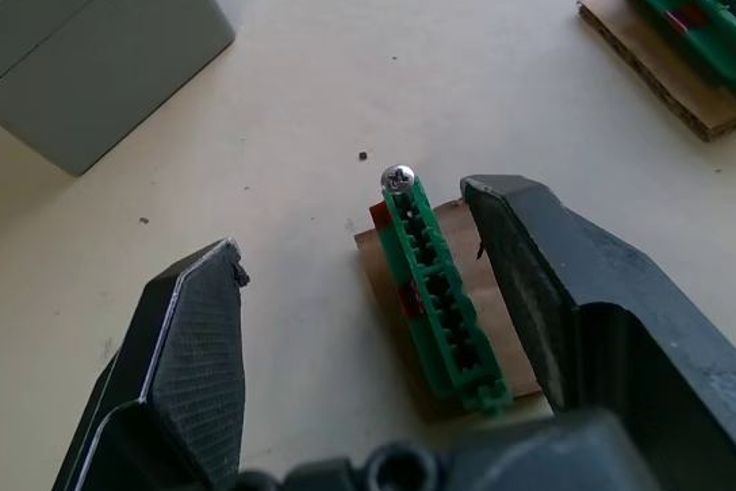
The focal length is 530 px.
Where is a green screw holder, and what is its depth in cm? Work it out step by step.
Location: (439, 295)
Opposite edges: (382, 174), (479, 411)
Span in pixels = sqrt((479 - 382)^2 + (411 - 174)^2) = 256 px
True span: about 5.4 cm
Distance from the camera = focal length * true span / span in pixels = 530 * 5.4 / 256 = 11.2 cm
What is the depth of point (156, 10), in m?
0.167
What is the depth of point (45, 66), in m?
0.156
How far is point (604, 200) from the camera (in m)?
0.116
